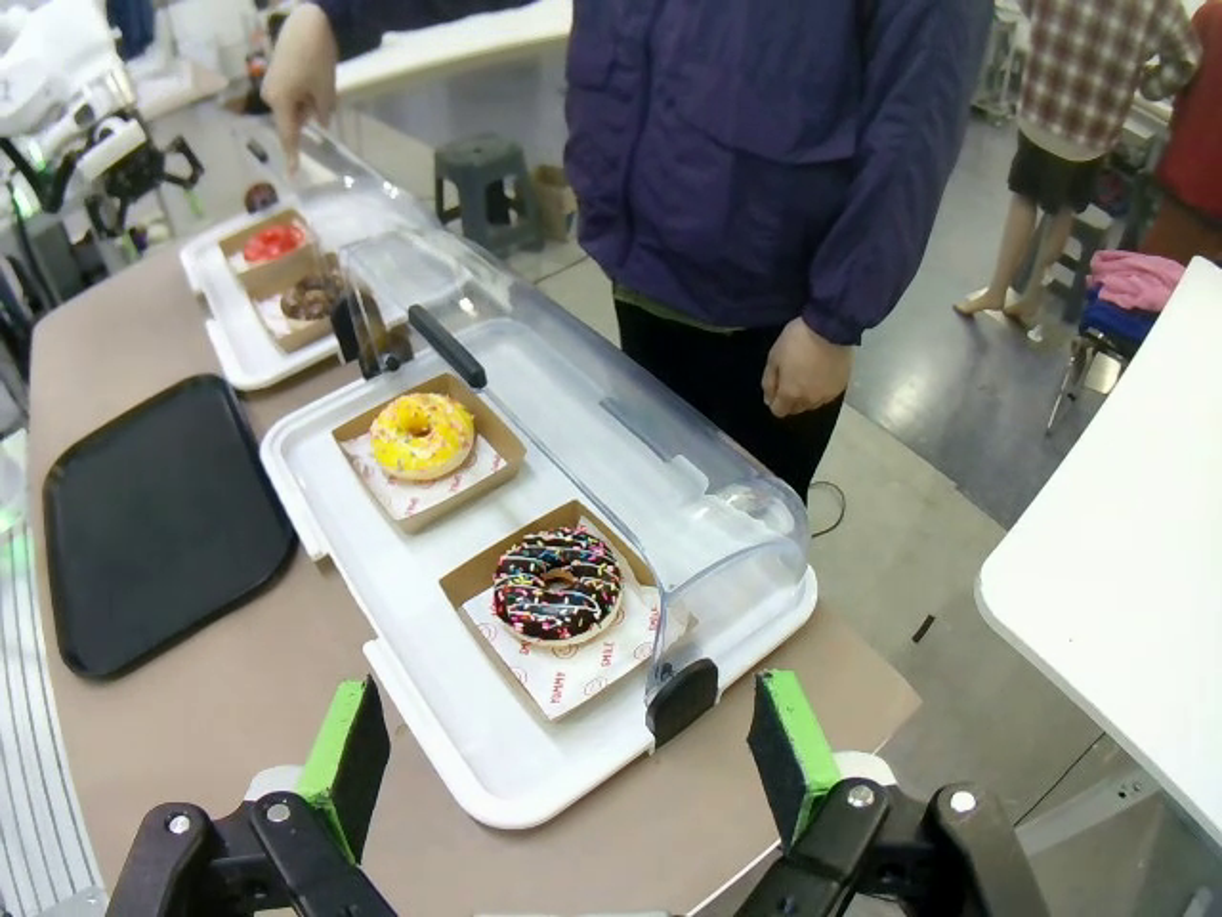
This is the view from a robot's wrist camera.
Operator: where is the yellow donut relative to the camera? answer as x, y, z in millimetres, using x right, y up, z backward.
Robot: (-171, 35, -611)
